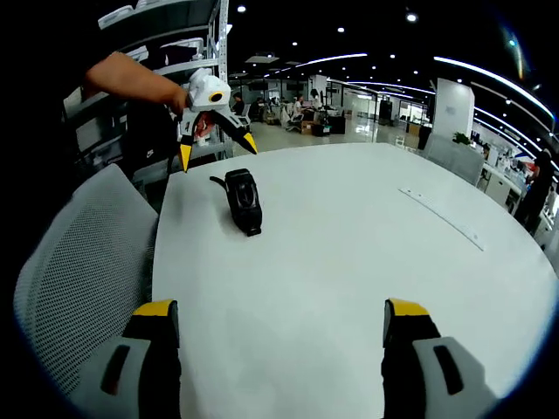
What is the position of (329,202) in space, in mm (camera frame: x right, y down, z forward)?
(97, -28, 371)

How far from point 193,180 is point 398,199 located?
0.555 metres

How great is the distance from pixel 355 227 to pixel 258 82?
6.912 metres

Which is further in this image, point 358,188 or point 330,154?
point 330,154

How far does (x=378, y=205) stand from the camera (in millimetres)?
365

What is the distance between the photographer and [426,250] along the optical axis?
0.817ft

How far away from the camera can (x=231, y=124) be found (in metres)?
0.328

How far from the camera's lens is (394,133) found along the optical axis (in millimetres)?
4405

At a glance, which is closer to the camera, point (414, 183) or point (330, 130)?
point (414, 183)

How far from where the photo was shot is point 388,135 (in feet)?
13.879

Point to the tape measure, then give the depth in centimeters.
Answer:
(243, 199), 27.6 centimeters

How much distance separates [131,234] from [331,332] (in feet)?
1.127

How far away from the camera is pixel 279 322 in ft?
0.577

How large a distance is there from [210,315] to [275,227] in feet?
0.580

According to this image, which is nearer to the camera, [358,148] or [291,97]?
[358,148]

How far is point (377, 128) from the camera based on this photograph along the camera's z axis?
15.020ft

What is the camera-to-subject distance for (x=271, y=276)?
9.00 inches

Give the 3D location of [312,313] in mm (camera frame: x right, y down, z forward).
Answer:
(33, 108, 184)
